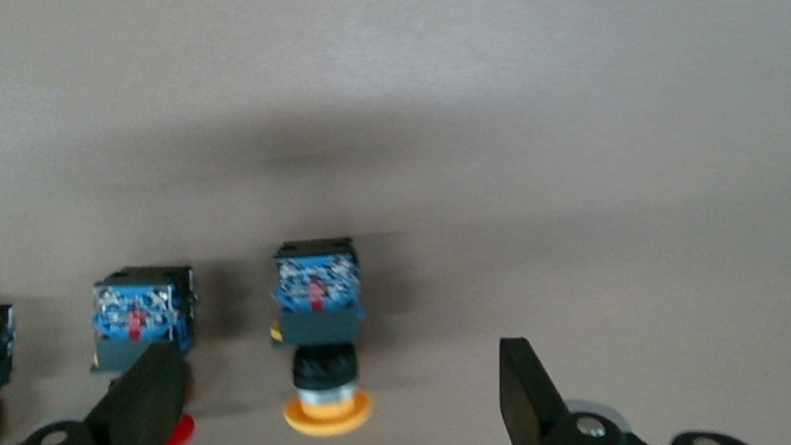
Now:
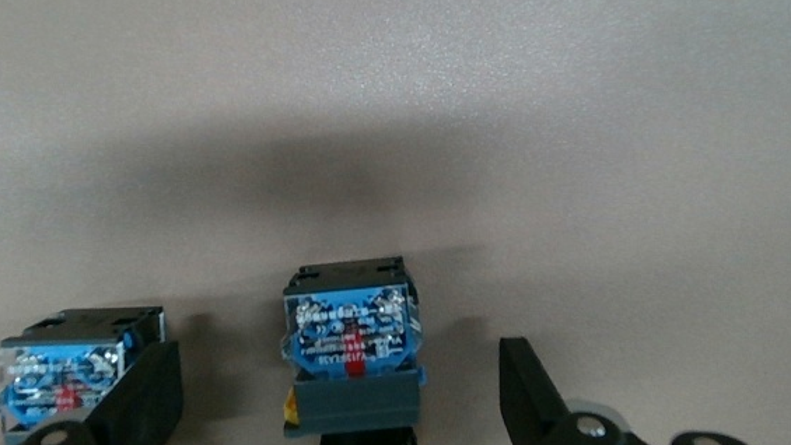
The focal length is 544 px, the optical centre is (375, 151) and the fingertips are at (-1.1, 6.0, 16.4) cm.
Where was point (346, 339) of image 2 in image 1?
[311, 287]
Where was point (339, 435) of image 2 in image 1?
[306, 346]
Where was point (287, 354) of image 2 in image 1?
[275, 295]
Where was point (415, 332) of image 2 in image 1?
[355, 284]
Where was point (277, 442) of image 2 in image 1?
[267, 349]
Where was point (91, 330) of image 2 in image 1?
[148, 278]
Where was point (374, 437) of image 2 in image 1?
[327, 347]
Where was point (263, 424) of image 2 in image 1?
[258, 338]
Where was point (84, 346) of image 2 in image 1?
[146, 286]
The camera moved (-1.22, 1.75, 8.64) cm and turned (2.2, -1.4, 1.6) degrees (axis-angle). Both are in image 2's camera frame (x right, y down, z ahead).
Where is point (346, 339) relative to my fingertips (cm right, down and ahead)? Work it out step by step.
Same point in image 1: (311, 287)
Lens distortion: small
Without the rotation = (311, 287) rotated by (-2.2, 1.4, -1.6) degrees = (328, 311)
Parallax in y = 311 - 339 = -28 px
Pixels from centre = 311 - 151 = 160 px
Depth = (focal length * move down - pixels from centre * move ahead) / parallax = (544 * 1.75 - 160 * 8.64) / (-28) = (952 - 1382.4) / (-28) = -430.4 / (-28) = 15.4 cm
Right of the camera = (x - centre x) * depth / focal length = (346 - 375) * 15.4 / 544 = -0.8 cm
Down from the camera = (y - centre y) * depth / focal length = (339 - 151) * 15.4 / 544 = 5.3 cm
From the fingertips = (right, down, depth) - fingertips = (-0.8, 5.3, 15.4) - (-1.1, 6.0, 16.4) = (0.3, -0.7, -1.0) cm
Would closing now pinch that exact spot? yes
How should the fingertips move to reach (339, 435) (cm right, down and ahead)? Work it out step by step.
Same point in image 1: (306, 346)
Lens distortion: small
Without the rotation = (306, 346) rotated by (-2.2, 1.4, -1.6) degrees = (324, 371)
Parallax in y = 371 - 435 = -64 px
Pixels from centre = 371 - 151 = 220 px
Depth = (focal length * move down - pixels from centre * move ahead) / parallax = (544 * 1.75 - 220 * 8.64) / (-64) = (952 - 1900.8) / (-64) = -948.8 / (-64) = 14.8 cm
Right of the camera = (x - centre x) * depth / focal length = (339 - 375) * 14.8 / 544 = -1.0 cm
Down from the camera = (y - centre y) * depth / focal length = (435 - 151) * 14.8 / 544 = 7.7 cm
From the fingertips = (right, down, depth) - fingertips = (-1.0, 7.7, 14.8) - (-1.1, 6.0, 16.4) = (0.1, 1.7, -1.6) cm
Would closing now pinch that exact spot? maybe
